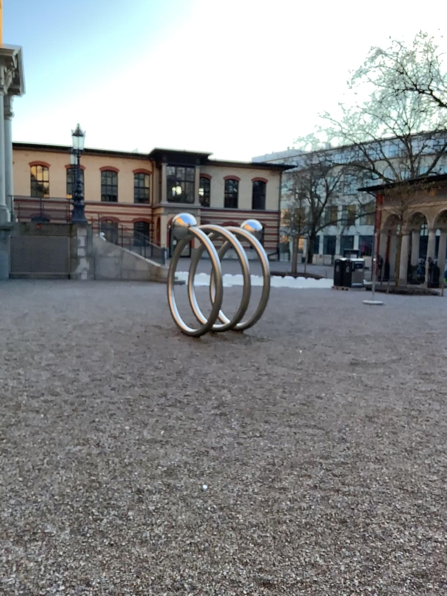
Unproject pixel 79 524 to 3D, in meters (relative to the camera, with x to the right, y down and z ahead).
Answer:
(-0.81, 1.31, 2.82)

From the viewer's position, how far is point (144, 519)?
288cm

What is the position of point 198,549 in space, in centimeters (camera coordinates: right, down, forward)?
(-13, 136, 263)

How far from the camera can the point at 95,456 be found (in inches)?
145

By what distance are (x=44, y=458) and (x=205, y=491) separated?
1252mm

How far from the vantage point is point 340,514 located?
3.02 meters

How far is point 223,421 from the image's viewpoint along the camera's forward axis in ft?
14.9

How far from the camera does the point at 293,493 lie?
10.7 feet

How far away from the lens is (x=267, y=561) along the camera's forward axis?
101 inches

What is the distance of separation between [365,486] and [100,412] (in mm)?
2430

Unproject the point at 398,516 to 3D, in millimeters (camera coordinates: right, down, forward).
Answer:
(1066, 1368, 3023)

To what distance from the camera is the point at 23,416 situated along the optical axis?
14.6 ft

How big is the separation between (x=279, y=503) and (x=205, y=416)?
1596mm

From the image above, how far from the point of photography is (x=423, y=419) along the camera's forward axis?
4758 millimetres

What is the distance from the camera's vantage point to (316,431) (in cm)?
441
